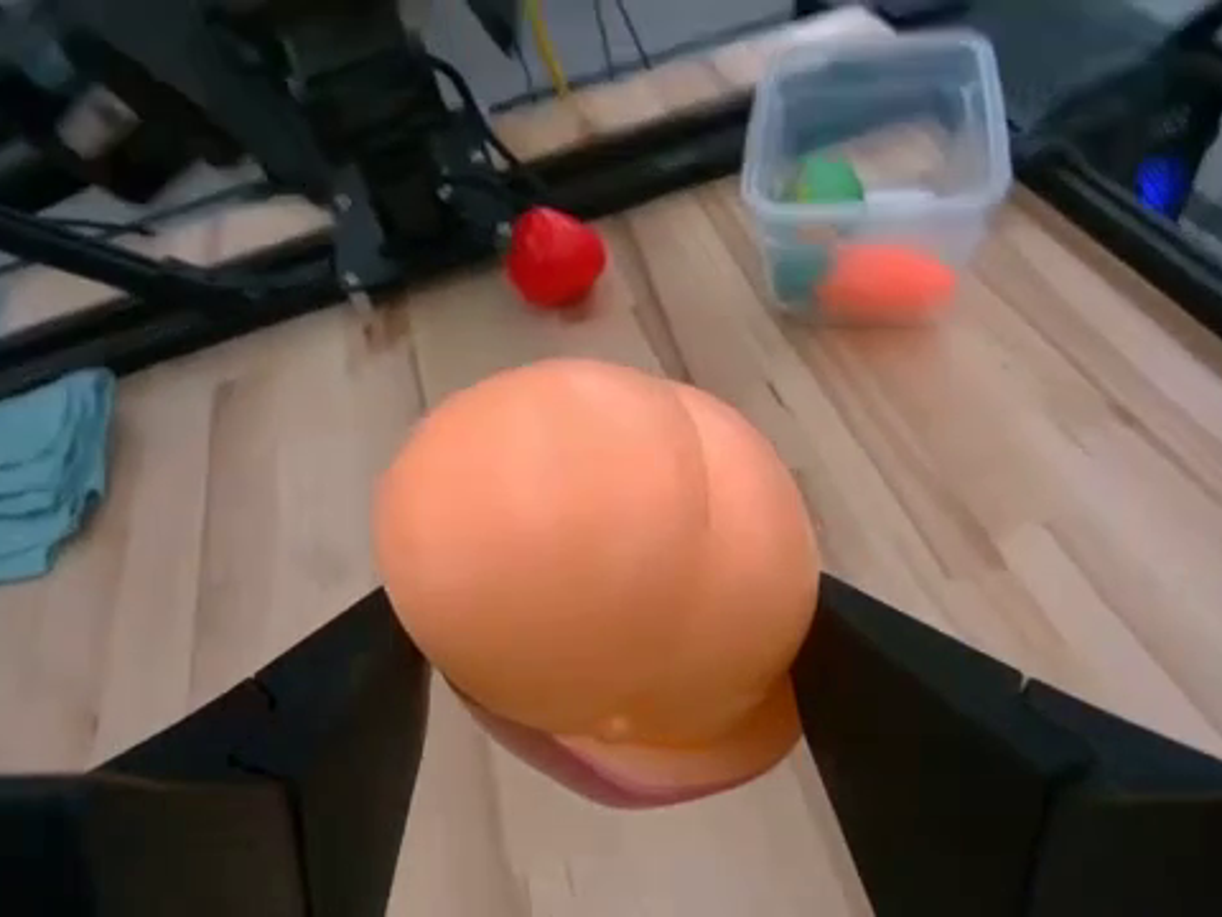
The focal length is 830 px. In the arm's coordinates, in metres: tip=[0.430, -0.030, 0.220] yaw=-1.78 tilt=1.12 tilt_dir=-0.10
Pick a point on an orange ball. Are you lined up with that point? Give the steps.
Orange ball: pixel (594, 526)
Where the gripper would land if lowered vertically: (626, 607)
Offset right in the picture ≈ 0.000 m
Offset up in the picture ≈ -0.011 m (measured parallel to the ground, though from here the point appears above the landing spot)
Picture right, in the arm's axes = (cos(yaw), sin(yaw)) = (cos(-1.78), sin(-1.78)) = (-0.208, -0.978)
Picture up, in the arm's axes = (-sin(yaw), cos(yaw)) = (0.978, -0.208)
Move = offset right · picture right + offset up · picture up = 0.000 · (-0.208, -0.978) + (-0.011) · (0.978, -0.208) = (-0.011, 0.002) m
Goal = tip + move = (0.430, -0.030) + (-0.011, 0.002) = (0.419, -0.028) m
Distance to move = √((-0.011)² + 0.002²) = 0.011 m
Lined up (within 0.02 m)? 0.011 < 0.02, so yes
